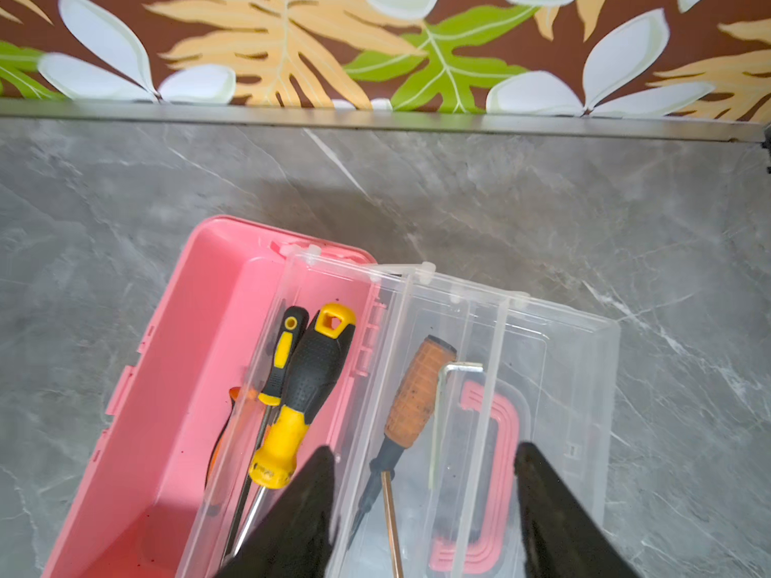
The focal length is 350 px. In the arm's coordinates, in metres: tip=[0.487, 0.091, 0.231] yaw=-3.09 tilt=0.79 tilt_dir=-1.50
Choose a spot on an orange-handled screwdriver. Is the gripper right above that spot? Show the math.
Orange-handled screwdriver: at (416, 394)
Where the gripper would land: (423, 426)
Offset right in the picture ≈ -0.004 m
Offset up in the picture ≈ 0.017 m
Picture right, in the arm's axes = (cos(yaw), sin(yaw)) = (cos(-3.09), sin(-3.09)) = (-0.999, -0.052)
Picture up, in the arm's axes = (-sin(yaw), cos(yaw)) = (0.052, -0.999)
Move = offset right × picture right + offset up × picture up = -0.004 × (-0.999, -0.052) + 0.017 × (0.052, -0.999) = (0.005, -0.017) m
Goal = tip + move = (0.487, 0.091) + (0.005, -0.017) = (0.492, 0.074) m
Length of the move = √(0.005² + (-0.017)²) = 0.018 m
Lined up (within 0.02 m)? 0.018 < 0.02, so yes
